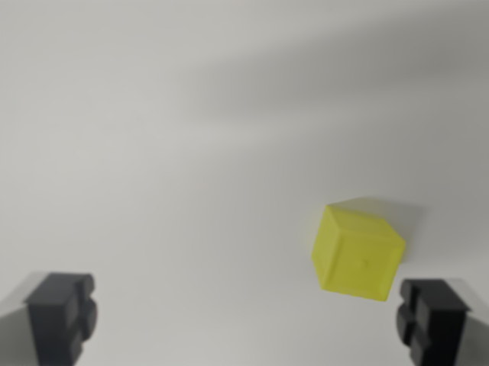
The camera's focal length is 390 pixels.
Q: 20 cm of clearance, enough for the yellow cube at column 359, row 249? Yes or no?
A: yes
